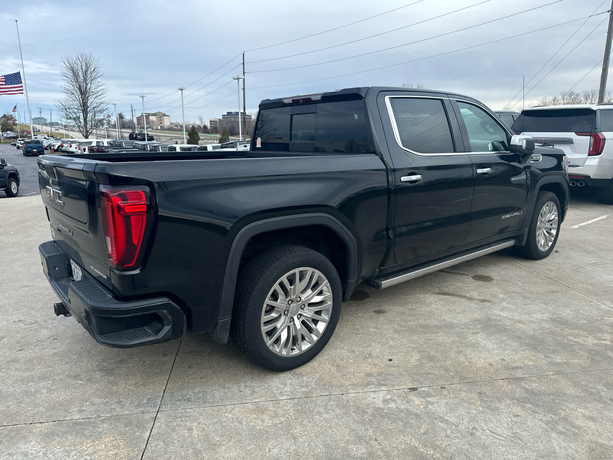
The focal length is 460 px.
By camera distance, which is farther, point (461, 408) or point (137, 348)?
point (137, 348)

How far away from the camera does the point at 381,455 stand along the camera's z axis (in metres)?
2.33

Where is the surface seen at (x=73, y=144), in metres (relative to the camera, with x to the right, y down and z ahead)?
(-21.12, -7.72, 41.88)

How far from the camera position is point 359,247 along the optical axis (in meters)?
3.40

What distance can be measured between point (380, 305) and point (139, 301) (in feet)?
8.07

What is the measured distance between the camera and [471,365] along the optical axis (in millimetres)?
3191

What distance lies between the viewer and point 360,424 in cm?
258

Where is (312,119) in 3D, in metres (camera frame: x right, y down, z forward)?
(0.05, -0.96, 4.02)

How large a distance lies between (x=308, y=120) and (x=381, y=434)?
8.61ft

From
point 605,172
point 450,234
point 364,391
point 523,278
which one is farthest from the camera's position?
point 605,172

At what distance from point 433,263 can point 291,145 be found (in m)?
1.67

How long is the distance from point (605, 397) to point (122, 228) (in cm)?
298

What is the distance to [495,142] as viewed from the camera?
4621 millimetres

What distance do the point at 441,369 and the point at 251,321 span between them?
4.46 ft

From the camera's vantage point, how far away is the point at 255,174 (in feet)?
9.05

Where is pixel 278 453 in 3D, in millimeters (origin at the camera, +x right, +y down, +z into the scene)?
(-143, 1138, 2352)

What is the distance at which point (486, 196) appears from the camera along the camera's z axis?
14.4 ft

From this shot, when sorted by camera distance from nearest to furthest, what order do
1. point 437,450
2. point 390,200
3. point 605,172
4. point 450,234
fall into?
point 437,450 < point 390,200 < point 450,234 < point 605,172

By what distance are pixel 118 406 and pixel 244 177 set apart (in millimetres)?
1560

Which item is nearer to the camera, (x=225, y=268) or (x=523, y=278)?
(x=225, y=268)

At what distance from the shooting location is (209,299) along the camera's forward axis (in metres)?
2.67

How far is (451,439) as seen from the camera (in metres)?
2.45
